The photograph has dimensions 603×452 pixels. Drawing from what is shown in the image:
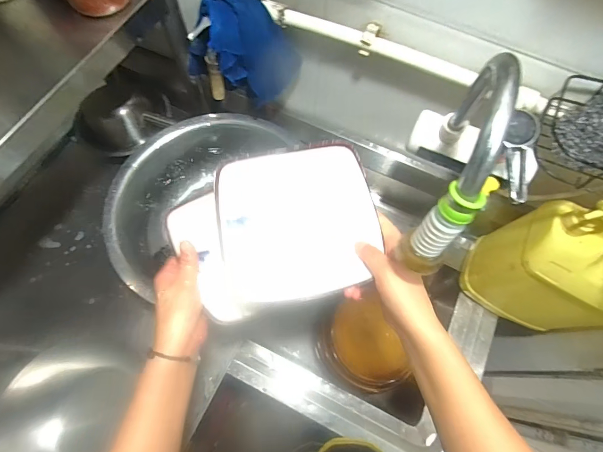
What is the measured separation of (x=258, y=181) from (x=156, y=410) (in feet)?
0.919

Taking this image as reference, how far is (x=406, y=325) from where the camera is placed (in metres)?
0.365

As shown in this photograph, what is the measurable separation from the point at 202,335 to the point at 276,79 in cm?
42.5

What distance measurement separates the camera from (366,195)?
433 millimetres

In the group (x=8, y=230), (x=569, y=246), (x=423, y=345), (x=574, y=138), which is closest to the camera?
(x=423, y=345)

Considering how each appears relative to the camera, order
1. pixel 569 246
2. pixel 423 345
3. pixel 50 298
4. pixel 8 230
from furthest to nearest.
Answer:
pixel 8 230 → pixel 50 298 → pixel 569 246 → pixel 423 345

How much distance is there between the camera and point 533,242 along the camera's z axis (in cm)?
50.4

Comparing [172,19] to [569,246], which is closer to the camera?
[569,246]

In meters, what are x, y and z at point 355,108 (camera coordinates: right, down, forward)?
(0.101, -0.218, 0.646)

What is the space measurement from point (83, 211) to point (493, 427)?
2.593 feet

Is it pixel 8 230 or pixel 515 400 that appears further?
pixel 515 400

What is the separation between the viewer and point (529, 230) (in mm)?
531

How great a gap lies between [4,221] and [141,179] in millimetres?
357

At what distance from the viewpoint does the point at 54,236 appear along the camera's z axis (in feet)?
2.289

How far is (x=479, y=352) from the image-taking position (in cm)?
64.4

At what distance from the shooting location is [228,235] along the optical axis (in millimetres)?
428

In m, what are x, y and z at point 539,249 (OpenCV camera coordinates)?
(0.336, 0.033, 0.490)

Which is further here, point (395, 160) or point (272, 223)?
point (395, 160)

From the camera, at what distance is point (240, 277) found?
0.428 meters

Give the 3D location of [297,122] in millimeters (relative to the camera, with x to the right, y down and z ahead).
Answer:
(-7, -215, 723)

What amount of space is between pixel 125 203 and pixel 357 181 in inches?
17.01

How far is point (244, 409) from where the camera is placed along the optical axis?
48.25 inches

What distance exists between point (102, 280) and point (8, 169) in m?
0.326
